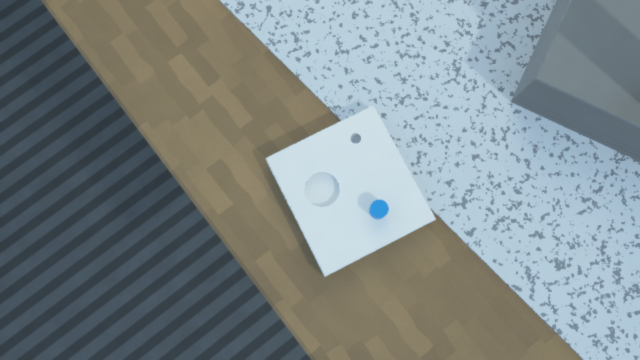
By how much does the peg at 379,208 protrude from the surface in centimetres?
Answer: 0.8 cm.
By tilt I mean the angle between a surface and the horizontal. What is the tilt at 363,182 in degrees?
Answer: 0°.
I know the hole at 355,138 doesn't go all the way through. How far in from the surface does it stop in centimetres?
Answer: 0.5 cm.
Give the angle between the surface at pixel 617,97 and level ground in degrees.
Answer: 0°.
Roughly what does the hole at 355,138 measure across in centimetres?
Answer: 0.5 cm.
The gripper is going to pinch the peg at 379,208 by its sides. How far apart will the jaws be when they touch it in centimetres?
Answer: 0.9 cm.
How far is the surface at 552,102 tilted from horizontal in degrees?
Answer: 90°.
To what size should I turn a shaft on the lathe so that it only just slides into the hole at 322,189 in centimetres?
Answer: 1.7 cm.
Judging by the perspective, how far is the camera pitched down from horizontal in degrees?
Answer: 80°.
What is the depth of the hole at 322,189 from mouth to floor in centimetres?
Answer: 0.3 cm.
